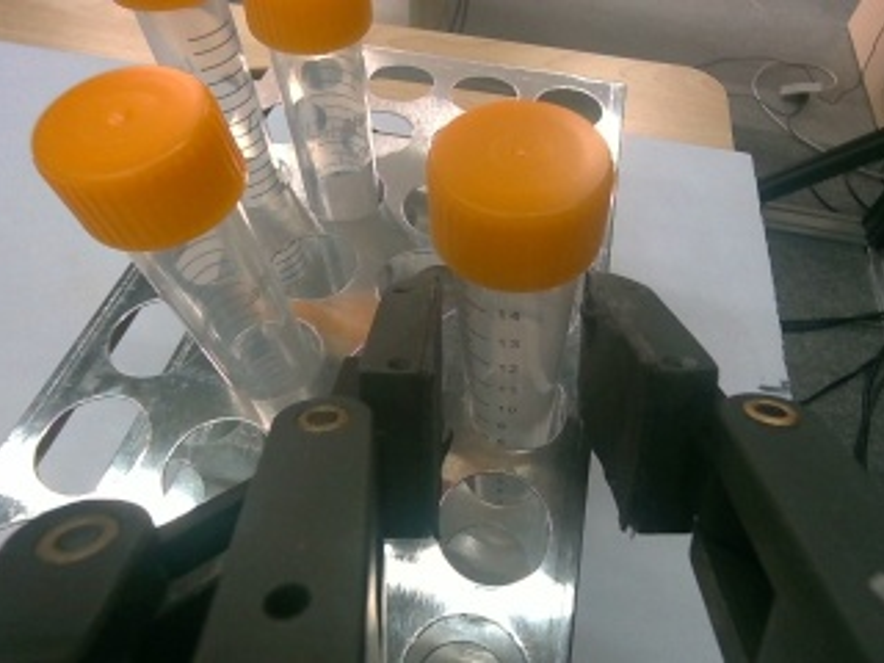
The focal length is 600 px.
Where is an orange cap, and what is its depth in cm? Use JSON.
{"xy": [139, 158], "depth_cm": 6.4}
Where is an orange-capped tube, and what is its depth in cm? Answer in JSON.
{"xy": [520, 172], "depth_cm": 6.4}
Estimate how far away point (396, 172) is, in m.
0.14
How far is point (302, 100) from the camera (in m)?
0.10
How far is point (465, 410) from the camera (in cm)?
9.3
